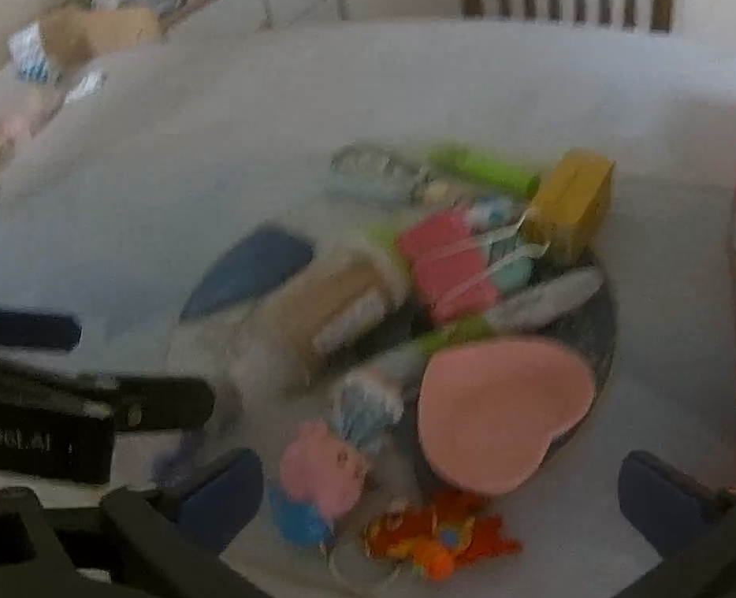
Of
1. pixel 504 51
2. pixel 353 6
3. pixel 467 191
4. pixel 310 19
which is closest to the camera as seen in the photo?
pixel 467 191

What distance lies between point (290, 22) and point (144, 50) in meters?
0.421

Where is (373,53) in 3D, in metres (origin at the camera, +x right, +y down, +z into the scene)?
(0.001, -0.256, 0.577)

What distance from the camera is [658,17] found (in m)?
1.000

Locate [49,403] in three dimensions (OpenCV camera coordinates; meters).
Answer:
(-0.082, 0.025, 0.132)

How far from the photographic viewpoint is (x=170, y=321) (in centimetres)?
34.4

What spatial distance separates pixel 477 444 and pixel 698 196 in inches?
9.32

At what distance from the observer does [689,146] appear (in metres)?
0.369

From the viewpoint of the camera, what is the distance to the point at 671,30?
1.016m

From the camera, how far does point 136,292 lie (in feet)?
1.226

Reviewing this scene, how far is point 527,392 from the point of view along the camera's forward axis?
9.13 inches

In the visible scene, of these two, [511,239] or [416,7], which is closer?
[511,239]

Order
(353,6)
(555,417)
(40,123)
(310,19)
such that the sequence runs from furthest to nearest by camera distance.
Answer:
(353,6) → (310,19) → (40,123) → (555,417)

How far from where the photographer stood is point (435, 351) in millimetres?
263

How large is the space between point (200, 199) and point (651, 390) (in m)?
0.346

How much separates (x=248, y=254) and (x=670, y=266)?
256mm

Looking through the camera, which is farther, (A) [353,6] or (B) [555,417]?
(A) [353,6]

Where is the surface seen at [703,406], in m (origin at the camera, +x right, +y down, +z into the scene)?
(0.149, 0.048, 0.229)

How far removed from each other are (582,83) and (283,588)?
1.474 ft

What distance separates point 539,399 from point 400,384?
62 mm

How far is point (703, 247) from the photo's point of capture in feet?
0.975

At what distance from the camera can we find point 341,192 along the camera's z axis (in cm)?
39.4

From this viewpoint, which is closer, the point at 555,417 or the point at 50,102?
the point at 555,417
